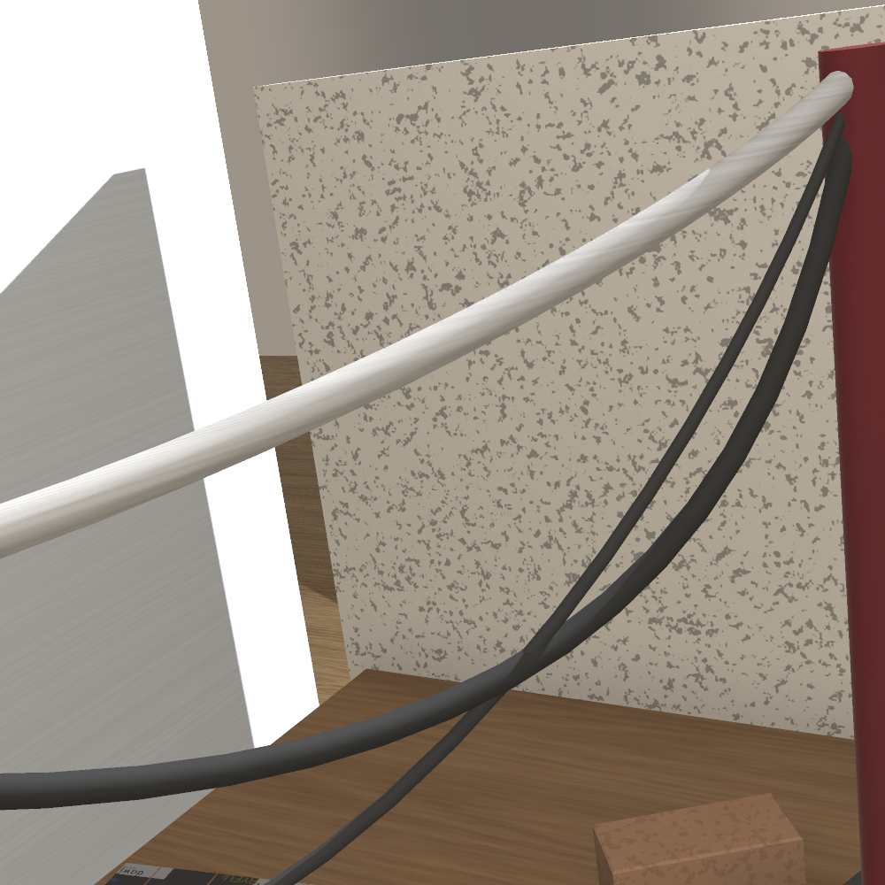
[request] If you measured straight from the point at column 318, row 231 to the point at column 49, row 614 with a ruler, what would you get? Report lengths in centimetres. A rough figure will do. Reply in plain English.
[reply] Somewhere around 22 cm.
[request] If you measured straight from the point at column 849, row 604 to the point at column 492, row 696 with a ruler, what would you get? Report lengths in centimetres. A rough figure will do. Reply in plain English.
[reply] Somewhere around 15 cm.
[request] If you measured straight from the point at column 876, row 569 to the point at column 85, row 521 with a ruler, what would you get? Report lengths in centimetres. A rough figure will do. Reply in plain English.
[reply] Somewhere around 24 cm.
